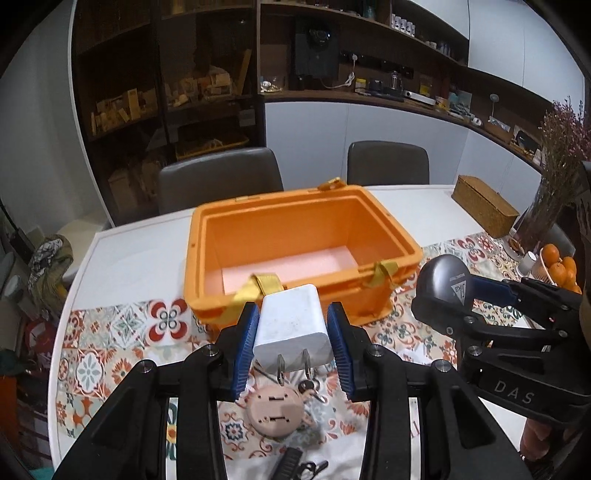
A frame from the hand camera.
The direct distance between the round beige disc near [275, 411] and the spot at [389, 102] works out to 51.6 in.
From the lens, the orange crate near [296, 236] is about 16.2 in away.
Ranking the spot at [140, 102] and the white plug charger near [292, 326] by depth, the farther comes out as the spot at [140, 102].
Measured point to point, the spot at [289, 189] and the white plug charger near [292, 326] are 40.0 in apart.
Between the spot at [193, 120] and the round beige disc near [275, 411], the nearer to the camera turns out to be the round beige disc near [275, 411].
